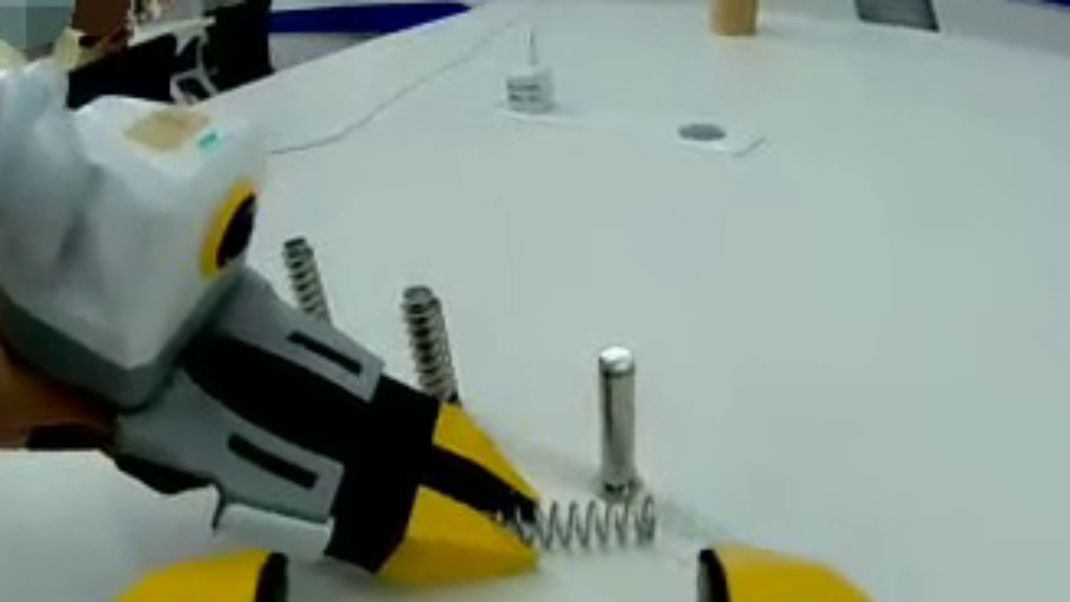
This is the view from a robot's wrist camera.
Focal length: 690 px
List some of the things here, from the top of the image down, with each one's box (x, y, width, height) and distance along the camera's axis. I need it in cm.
- white power adapter: [504, 26, 52, 89], 60.7 cm
- silver metal pin: [599, 347, 42, 154], 22.1 cm

